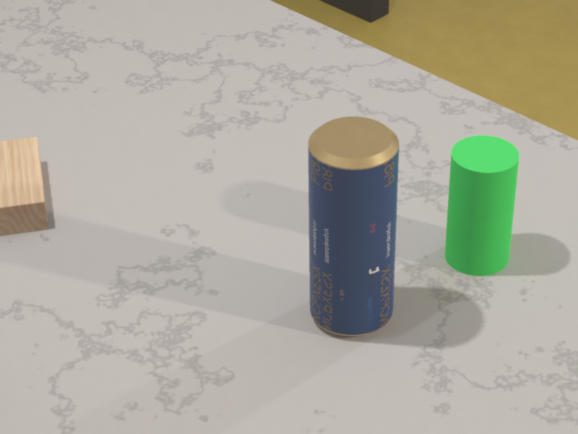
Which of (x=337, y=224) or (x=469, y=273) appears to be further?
(x=469, y=273)

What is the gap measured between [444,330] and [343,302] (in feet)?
0.235

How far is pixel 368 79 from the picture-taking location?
1.098m

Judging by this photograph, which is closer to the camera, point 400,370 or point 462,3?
point 400,370

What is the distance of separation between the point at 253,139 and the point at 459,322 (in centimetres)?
25.5

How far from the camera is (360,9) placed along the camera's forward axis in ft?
9.369

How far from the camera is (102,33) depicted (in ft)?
3.837

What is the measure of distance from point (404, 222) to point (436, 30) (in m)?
1.937

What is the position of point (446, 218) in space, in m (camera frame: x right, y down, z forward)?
(0.110, 0.001, 0.944)

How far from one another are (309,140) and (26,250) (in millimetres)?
244

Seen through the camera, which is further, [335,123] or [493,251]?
[493,251]

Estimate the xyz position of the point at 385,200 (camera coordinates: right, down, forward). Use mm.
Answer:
(56, -10, 787)

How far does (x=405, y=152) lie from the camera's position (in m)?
1.012

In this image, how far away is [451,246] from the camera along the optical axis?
89.1 centimetres

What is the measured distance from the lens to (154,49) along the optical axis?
3.757ft

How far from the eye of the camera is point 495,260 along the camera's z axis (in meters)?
0.886

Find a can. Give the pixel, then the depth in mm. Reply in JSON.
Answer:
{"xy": [352, 224], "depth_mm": 789}

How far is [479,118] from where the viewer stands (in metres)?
1.048
